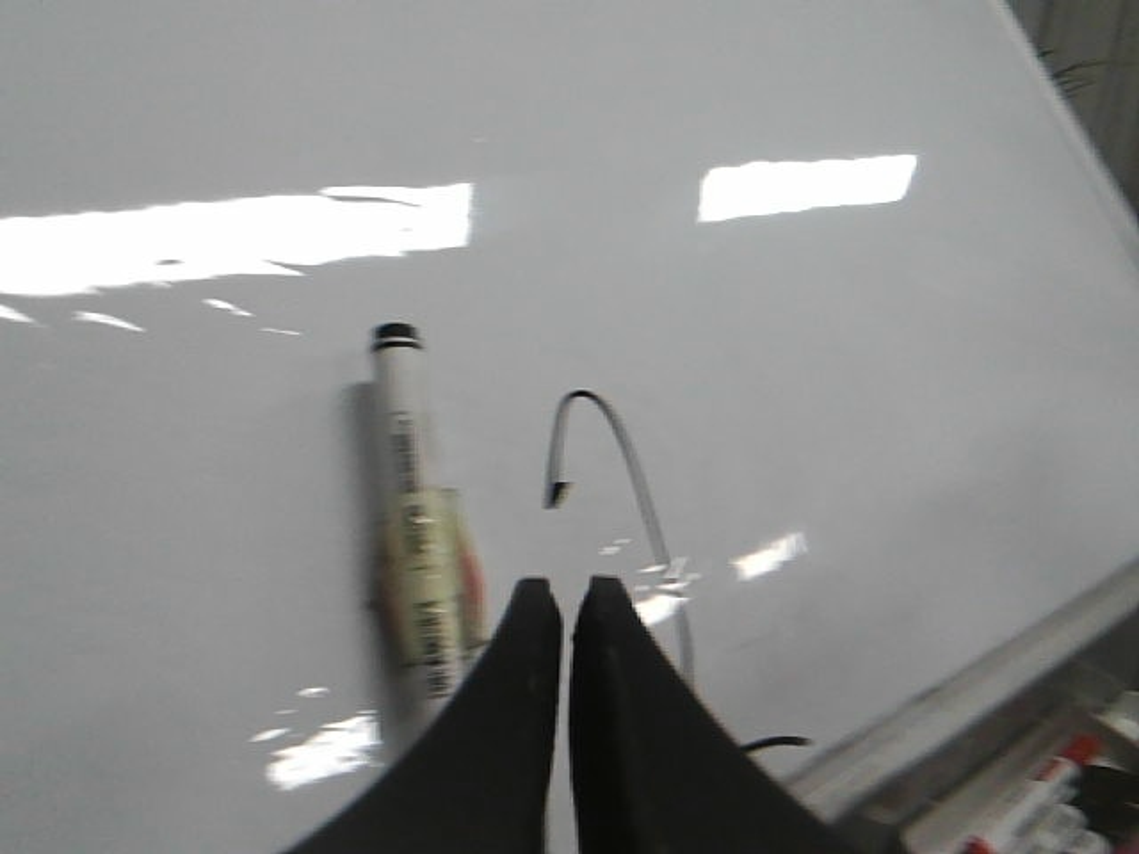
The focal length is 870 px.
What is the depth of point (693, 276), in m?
0.367
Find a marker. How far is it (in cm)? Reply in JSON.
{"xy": [420, 573], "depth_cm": 23.5}
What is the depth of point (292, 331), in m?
0.271
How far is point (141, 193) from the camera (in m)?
0.263
